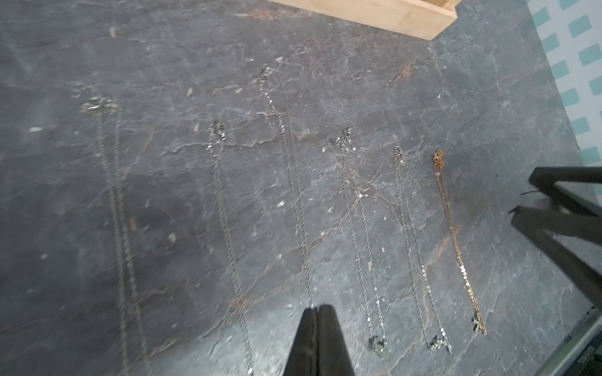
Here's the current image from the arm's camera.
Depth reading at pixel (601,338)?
31.8 cm

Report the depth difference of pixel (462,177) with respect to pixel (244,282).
11.5 cm

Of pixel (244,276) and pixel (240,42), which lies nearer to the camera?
Pixel (244,276)

